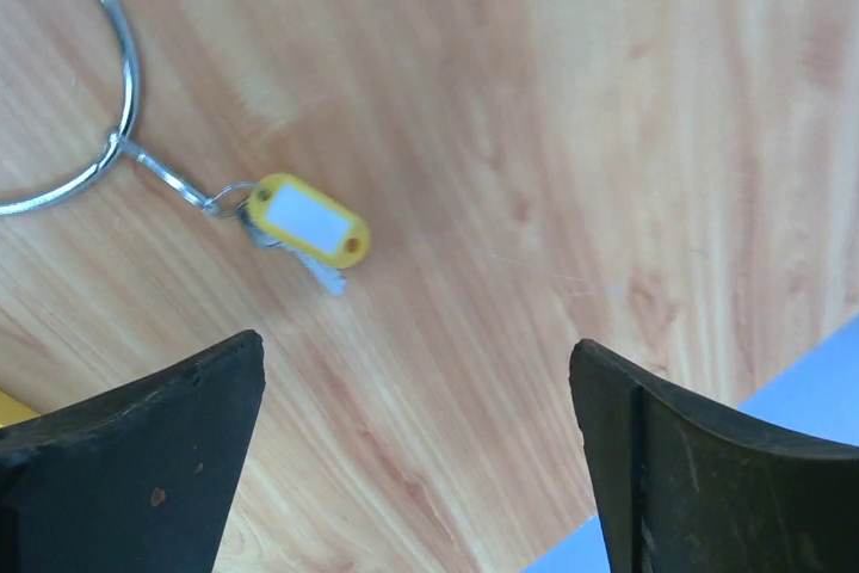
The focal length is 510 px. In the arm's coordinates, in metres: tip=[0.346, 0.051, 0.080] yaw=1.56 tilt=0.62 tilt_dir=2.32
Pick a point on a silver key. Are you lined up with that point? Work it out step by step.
Silver key: at (327, 273)
Spot straight below the gripper: (348, 265)
Gap right in the picture ≈ -0.008 m
Gap up in the picture ≈ -0.004 m
Picture right, in the arm's axes = (cos(yaw), sin(yaw)) = (cos(1.56), sin(1.56)) = (0.011, 1.000)
Picture up, in the arm's axes = (-sin(yaw), cos(yaw)) = (-1.000, 0.011)
Move = gap right * picture right + gap up * picture up = -0.008 * (0.011, 1.000) + (-0.004) * (-1.000, 0.011) = (0.004, -0.008) m
Target = tip + move = (0.346, 0.051) + (0.004, -0.008) = (0.350, 0.043) m
Length of the move = sqrt(0.004^2 + (-0.008)^2) = 0.009 m
Lined up (within 0.02 m)? 0.009 < 0.02, so yes
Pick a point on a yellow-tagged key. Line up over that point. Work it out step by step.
Yellow-tagged key: at (295, 214)
Spot straight below the gripper: (348, 265)
Gap right in the picture ≈ -0.018 m
Gap up in the picture ≈ 0.025 m
Picture right, in the arm's axes = (cos(yaw), sin(yaw)) = (cos(1.56), sin(1.56)) = (0.011, 1.000)
Picture up, in the arm's axes = (-sin(yaw), cos(yaw)) = (-1.000, 0.011)
Move = gap right * picture right + gap up * picture up = -0.018 * (0.011, 1.000) + 0.025 * (-1.000, 0.011) = (-0.025, -0.018) m
Target = tip + move = (0.346, 0.051) + (-0.025, -0.018) = (0.321, 0.033) m
Length of the move = sqrt((-0.025)^2 + (-0.018)^2) = 0.031 m
Lined up already (within 0.02 m)? 0.031 >= 0.02, so no
